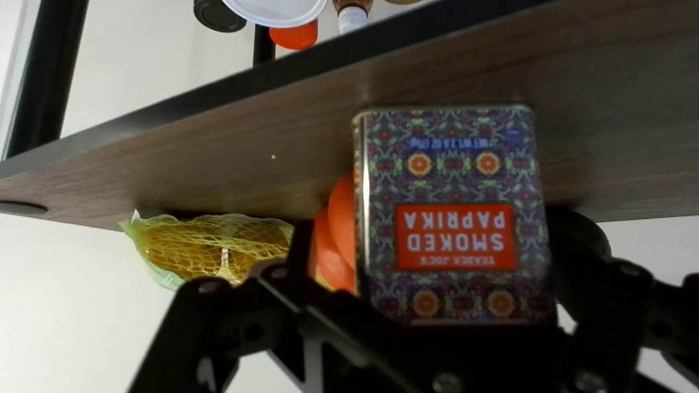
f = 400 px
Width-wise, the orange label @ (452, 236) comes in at 0.021 meters.
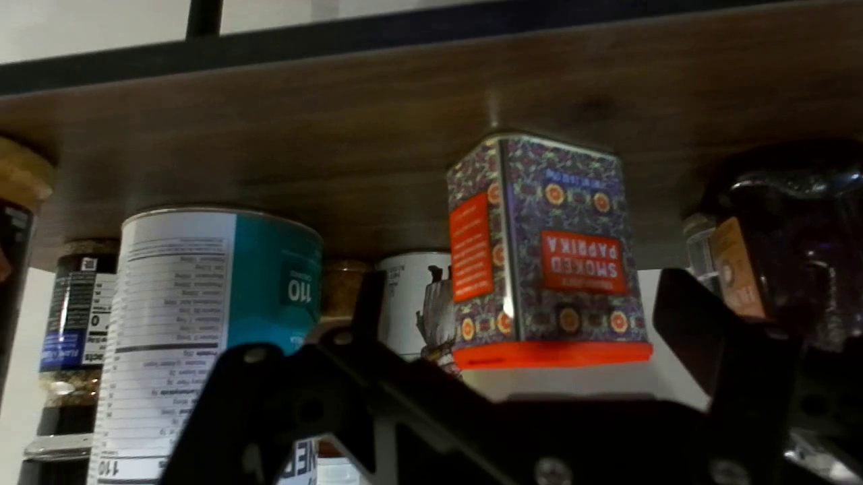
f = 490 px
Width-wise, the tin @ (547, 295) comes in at 0.065 meters.
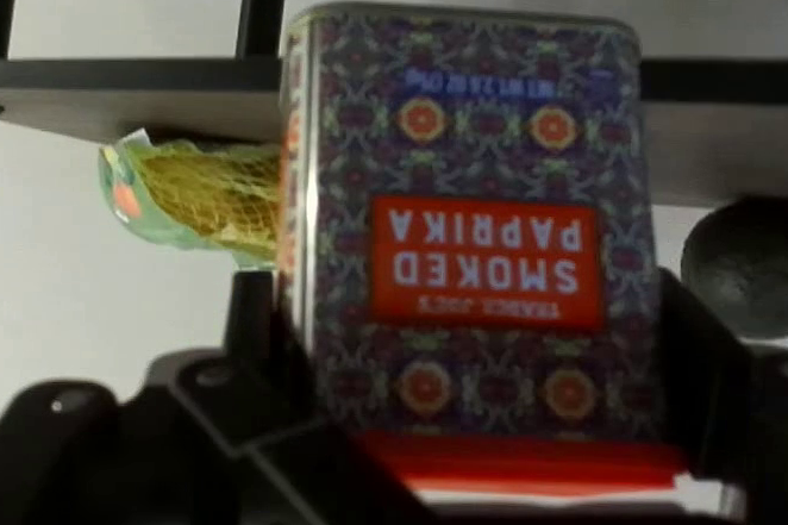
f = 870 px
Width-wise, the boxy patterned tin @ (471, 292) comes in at 0.059 meters.
